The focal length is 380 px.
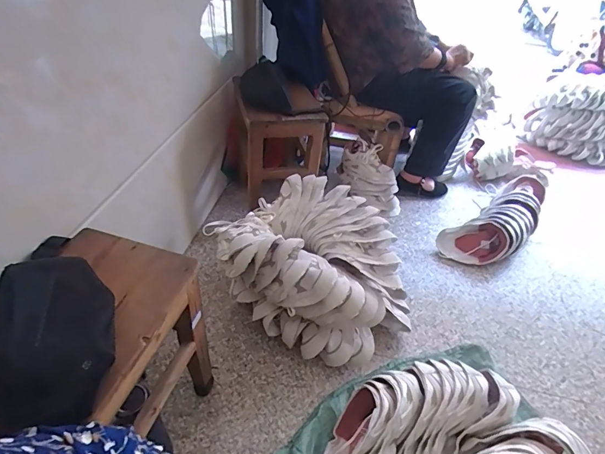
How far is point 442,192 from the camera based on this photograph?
1.87 metres

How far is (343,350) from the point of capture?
1.00 metres

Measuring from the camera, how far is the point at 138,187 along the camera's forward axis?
106.9 centimetres

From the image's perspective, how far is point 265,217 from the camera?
113.6 centimetres

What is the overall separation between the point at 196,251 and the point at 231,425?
68.0 centimetres

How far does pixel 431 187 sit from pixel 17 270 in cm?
157.9

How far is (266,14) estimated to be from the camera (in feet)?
6.27

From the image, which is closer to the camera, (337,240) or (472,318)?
(337,240)

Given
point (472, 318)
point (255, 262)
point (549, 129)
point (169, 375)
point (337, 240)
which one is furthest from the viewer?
point (549, 129)

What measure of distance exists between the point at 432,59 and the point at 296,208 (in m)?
0.91

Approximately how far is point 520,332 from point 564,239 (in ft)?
2.16

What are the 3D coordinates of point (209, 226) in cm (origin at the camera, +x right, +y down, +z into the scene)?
(-26.3, -0.1, 109.4)

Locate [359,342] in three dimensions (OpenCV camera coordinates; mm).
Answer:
(151, 306, 1021)

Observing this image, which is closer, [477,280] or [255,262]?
[255,262]

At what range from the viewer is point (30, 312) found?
1.641ft

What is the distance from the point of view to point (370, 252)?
1.04 metres

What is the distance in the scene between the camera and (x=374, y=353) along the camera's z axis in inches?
42.44

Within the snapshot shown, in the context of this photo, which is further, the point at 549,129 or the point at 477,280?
the point at 549,129

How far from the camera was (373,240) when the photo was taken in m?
1.05

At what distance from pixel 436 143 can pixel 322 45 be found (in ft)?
2.15

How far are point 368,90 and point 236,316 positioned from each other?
1152 millimetres

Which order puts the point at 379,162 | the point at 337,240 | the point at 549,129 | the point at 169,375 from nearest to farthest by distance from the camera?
the point at 169,375, the point at 337,240, the point at 379,162, the point at 549,129

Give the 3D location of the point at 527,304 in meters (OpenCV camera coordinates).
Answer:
(0.756, 0.260, 1.292)
